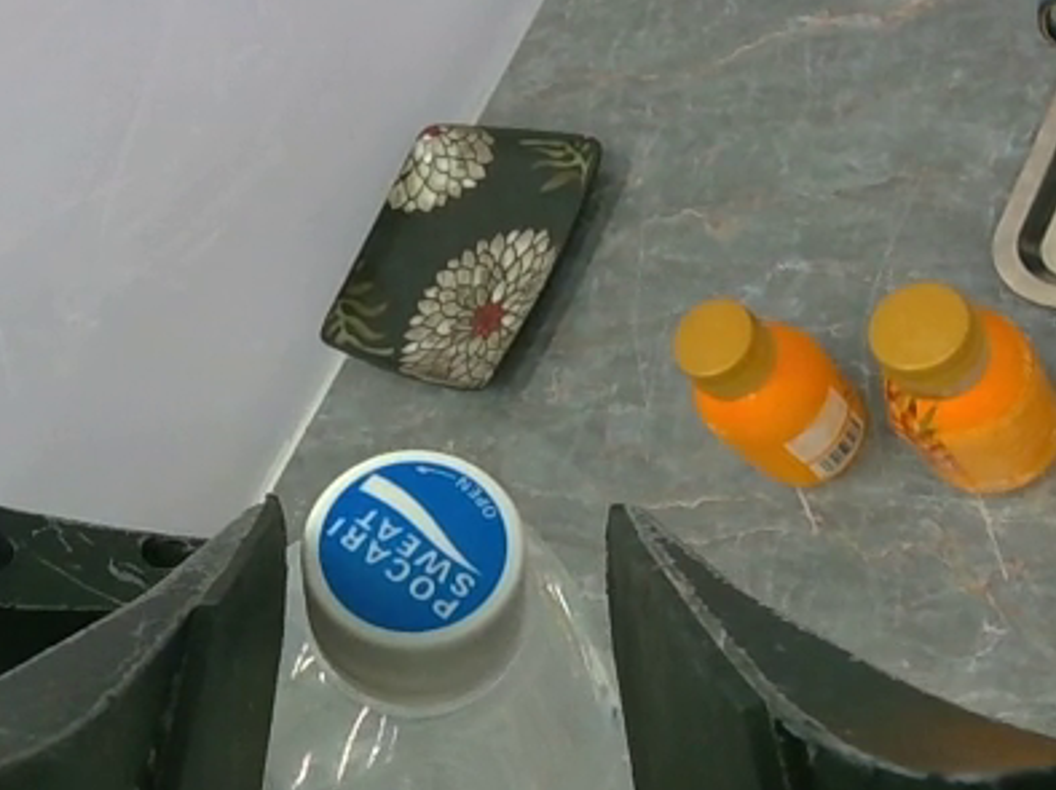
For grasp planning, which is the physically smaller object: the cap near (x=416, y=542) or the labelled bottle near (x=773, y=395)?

the cap

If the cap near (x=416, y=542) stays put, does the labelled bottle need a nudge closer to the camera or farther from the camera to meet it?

closer

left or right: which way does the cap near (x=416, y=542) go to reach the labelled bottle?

right

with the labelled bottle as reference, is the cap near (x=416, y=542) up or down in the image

down

